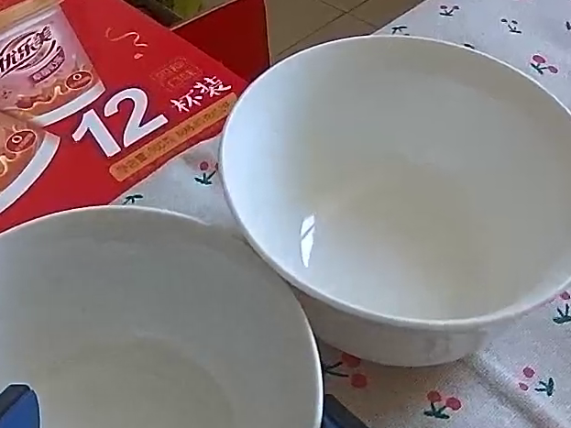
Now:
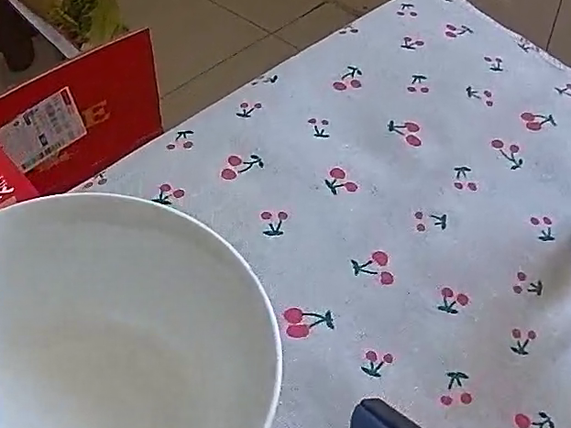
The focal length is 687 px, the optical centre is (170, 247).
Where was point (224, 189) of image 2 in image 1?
hidden
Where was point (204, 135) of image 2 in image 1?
[417, 30]
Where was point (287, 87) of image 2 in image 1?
out of view
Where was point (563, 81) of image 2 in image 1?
out of view
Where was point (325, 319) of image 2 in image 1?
hidden
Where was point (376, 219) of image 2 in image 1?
out of view
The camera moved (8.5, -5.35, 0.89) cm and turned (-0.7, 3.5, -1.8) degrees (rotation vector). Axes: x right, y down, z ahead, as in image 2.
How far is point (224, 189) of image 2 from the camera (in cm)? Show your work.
Match in image 1: hidden, so can't triangulate
Depth ≈ 26.9 cm
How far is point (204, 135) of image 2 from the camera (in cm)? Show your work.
Match in image 1: (417, 30)
Lens distortion: too large to triangulate
Depth ≈ 28.9 cm
